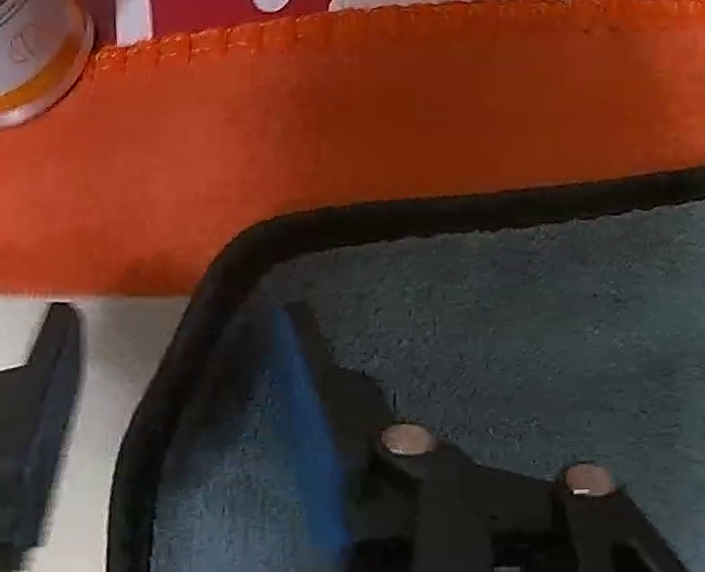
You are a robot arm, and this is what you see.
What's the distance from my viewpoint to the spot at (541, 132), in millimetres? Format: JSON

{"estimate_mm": 152}

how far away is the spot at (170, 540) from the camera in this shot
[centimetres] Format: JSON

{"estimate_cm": 11.6}

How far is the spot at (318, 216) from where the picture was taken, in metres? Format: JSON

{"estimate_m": 0.127}

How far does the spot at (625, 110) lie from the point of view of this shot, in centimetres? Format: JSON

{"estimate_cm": 15.4}

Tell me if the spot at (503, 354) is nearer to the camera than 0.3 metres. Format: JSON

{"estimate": true}

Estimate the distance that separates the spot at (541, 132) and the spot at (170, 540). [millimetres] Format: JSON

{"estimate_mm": 128}

